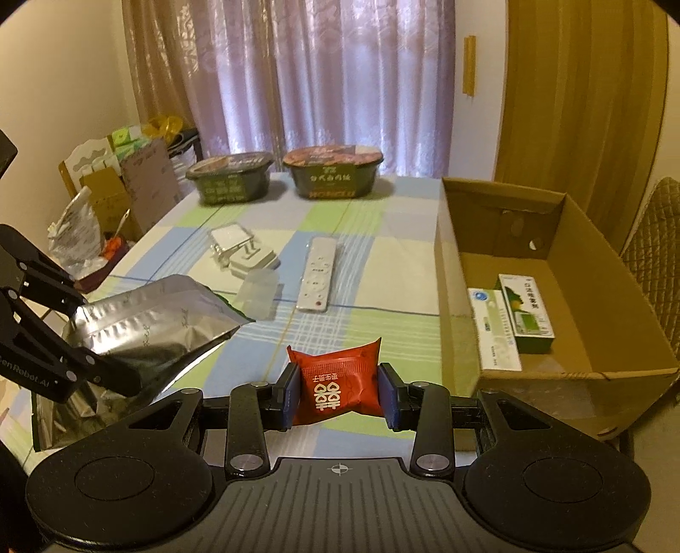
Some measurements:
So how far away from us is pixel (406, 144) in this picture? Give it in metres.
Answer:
1.406 m or so.
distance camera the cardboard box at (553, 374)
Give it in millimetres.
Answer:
Roughly 172 mm from the viewpoint.
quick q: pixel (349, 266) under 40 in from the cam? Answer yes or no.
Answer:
yes
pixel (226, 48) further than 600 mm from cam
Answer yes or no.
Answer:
yes
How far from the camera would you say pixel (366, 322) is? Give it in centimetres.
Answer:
About 39.4 cm from the camera.
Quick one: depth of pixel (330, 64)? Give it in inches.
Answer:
47.2 in, roughly.
